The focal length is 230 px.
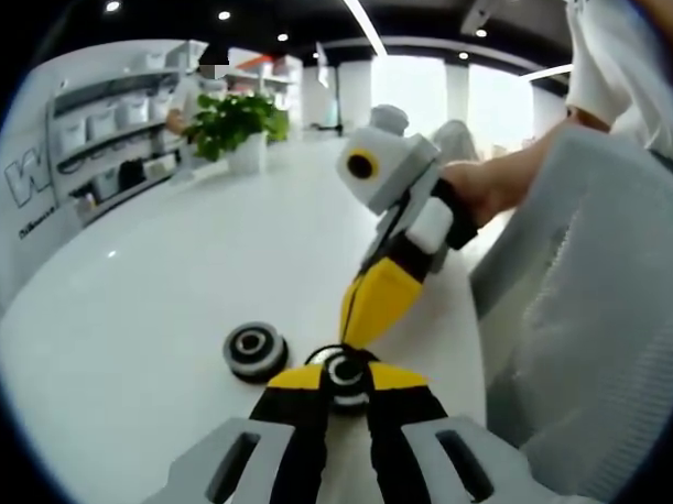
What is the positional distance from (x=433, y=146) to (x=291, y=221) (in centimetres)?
23.3

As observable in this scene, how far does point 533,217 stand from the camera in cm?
15.5

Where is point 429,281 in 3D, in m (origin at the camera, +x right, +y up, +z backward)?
(0.090, -0.028, -0.214)

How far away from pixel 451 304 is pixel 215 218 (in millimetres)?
394

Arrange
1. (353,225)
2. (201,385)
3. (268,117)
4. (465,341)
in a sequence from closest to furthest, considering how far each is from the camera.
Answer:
(201,385) → (465,341) → (353,225) → (268,117)

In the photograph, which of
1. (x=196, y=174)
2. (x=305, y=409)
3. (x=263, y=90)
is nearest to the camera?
(x=305, y=409)

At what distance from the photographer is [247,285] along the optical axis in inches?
8.66

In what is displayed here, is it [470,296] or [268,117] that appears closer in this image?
[470,296]

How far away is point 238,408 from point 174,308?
133 millimetres

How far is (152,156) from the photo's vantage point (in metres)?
1.92

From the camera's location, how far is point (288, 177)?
598mm

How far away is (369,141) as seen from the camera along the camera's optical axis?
0.17 meters

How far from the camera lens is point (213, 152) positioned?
622 millimetres

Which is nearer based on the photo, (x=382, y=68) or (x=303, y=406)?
(x=303, y=406)

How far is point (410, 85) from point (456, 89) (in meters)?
1.03

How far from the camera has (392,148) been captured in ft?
0.54

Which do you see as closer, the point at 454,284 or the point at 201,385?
the point at 201,385

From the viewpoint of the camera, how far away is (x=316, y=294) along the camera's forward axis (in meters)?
0.21

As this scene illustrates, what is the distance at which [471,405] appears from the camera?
0.344ft

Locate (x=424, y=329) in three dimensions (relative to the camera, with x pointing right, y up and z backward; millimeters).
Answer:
(68, -60, -164)

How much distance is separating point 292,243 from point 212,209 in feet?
0.86

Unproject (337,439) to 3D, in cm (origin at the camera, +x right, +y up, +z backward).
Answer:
(0.0, -10.4, -9.9)

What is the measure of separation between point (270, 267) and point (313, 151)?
954 millimetres
